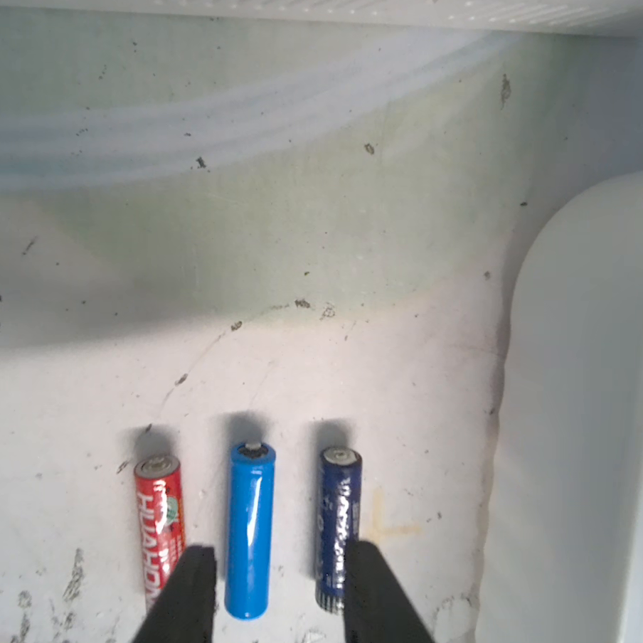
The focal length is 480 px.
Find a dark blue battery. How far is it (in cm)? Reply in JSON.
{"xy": [338, 502], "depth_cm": 14.6}
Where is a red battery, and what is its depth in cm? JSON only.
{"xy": [158, 472], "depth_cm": 13.7}
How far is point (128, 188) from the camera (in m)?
0.133
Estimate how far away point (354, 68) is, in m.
0.139
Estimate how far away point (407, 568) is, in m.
0.167
